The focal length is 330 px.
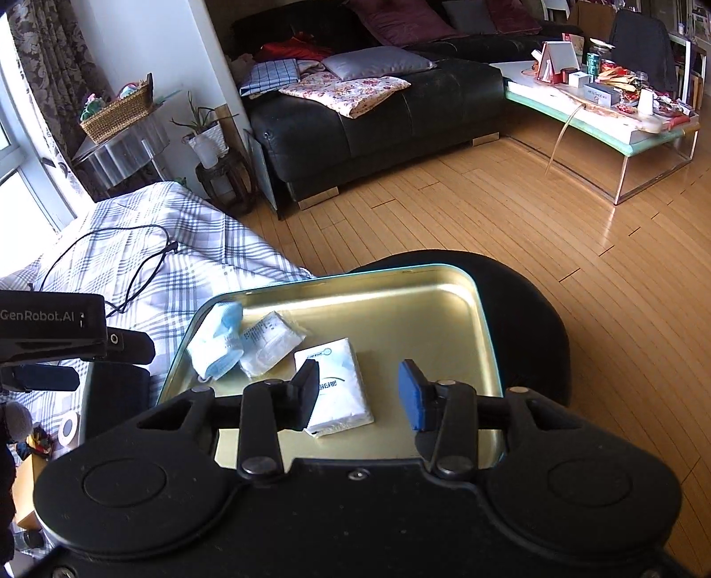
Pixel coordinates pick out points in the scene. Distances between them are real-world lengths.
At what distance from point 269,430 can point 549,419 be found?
0.230 ft

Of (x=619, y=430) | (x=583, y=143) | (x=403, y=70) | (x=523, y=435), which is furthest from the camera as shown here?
(x=583, y=143)

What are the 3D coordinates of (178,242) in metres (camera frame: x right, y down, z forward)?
(-0.306, -0.080, 0.504)

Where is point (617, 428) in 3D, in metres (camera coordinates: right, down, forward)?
(0.525, 0.281, 0.476)

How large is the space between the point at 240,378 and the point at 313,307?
10.5 cm

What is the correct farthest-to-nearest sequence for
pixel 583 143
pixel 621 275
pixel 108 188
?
pixel 583 143
pixel 108 188
pixel 621 275

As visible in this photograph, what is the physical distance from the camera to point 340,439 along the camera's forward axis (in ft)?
0.807

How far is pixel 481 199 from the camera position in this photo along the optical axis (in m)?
1.024

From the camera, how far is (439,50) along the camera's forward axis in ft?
5.016

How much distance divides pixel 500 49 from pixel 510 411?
2.345 meters

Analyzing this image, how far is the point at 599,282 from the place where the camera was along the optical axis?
0.709 m

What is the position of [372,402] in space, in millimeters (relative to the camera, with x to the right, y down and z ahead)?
(12, 93, 263)

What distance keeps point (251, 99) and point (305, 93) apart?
0.910 ft

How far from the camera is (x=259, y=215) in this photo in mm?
1240

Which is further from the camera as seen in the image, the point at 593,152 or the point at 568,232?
the point at 593,152

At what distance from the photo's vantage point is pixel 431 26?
1732 mm

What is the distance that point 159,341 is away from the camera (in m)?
0.349

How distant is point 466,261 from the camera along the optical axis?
46.8cm

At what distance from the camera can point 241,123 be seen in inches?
45.31

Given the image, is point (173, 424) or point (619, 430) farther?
point (619, 430)

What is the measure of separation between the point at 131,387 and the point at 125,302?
0.188 metres

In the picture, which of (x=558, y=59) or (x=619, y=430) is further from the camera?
(x=558, y=59)

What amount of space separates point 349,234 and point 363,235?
0.153 ft
